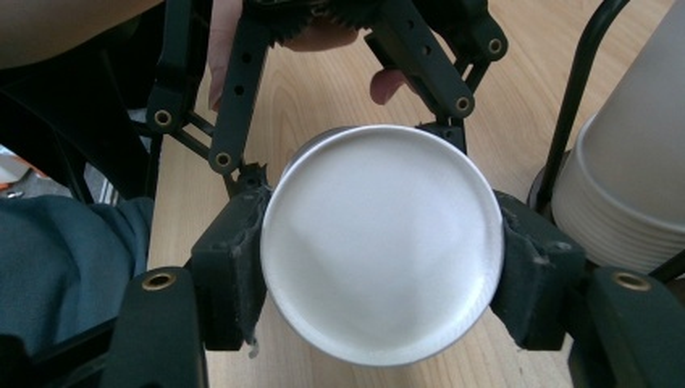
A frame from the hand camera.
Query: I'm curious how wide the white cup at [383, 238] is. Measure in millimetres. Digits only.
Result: 55
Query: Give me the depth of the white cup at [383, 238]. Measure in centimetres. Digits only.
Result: 8.3
